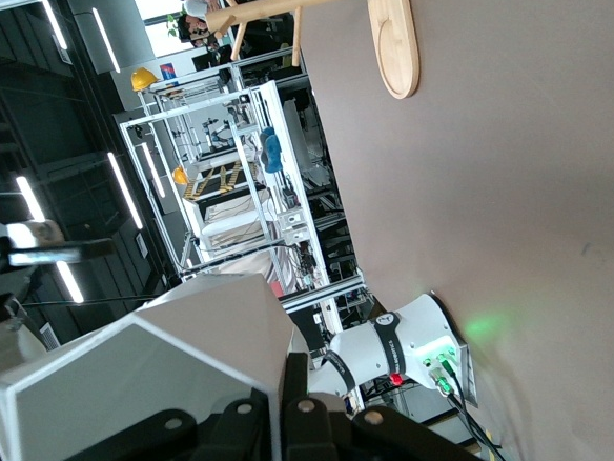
- Is it the case that pixel column 595, row 39 is closer to the camera than the cup at column 142, row 376? Return a boolean.
- false
- Pixel column 499, row 373 and pixel column 385, row 439: which one is nearer to the camera?
- pixel column 385, row 439
- In this image, which is closer: pixel column 268, row 428 or pixel column 351, row 151?
- pixel column 268, row 428
- Which one is more in the foreground, pixel column 408, row 260 or pixel column 252, row 371?
- pixel column 252, row 371
- Could you tell me how far apart pixel column 408, row 260 and the cup at column 142, row 376 really are?
- ~94.2 cm
